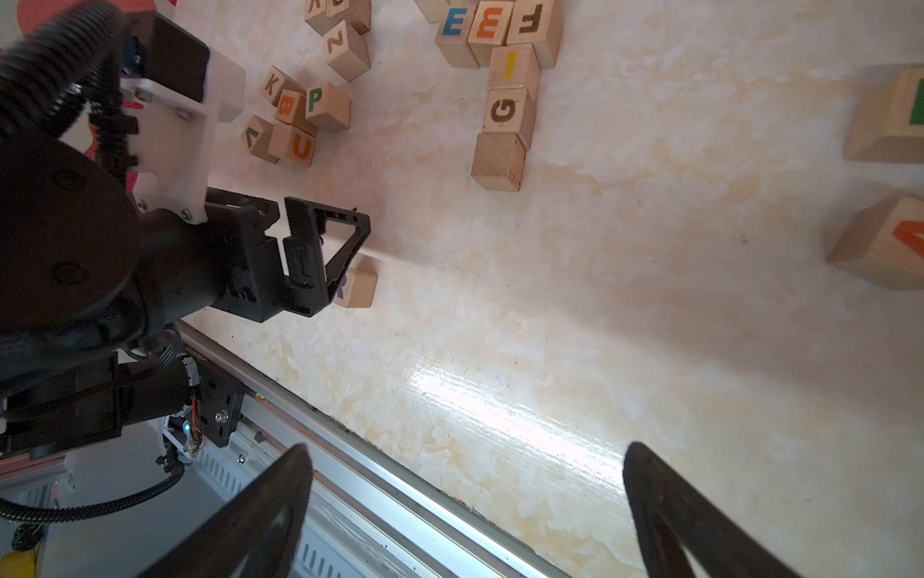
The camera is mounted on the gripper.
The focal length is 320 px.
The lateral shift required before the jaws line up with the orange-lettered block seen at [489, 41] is 0.7in to the right.
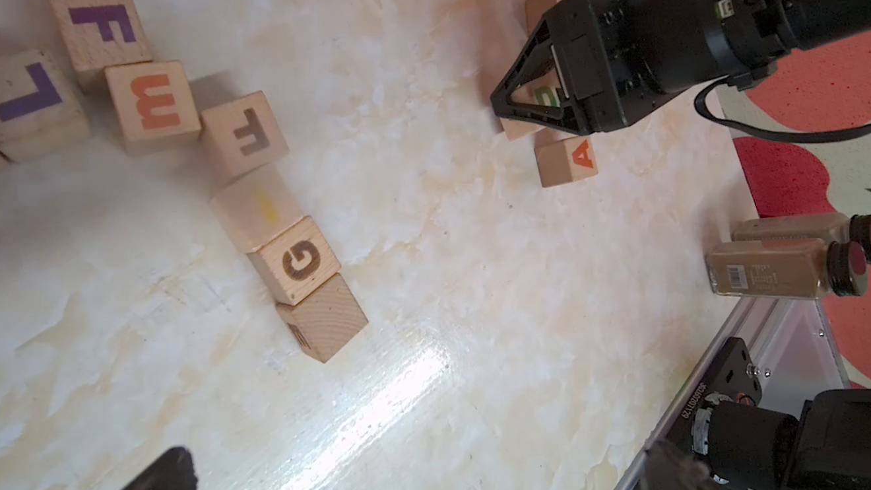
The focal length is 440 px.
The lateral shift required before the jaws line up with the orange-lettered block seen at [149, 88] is 4.3in to the left.
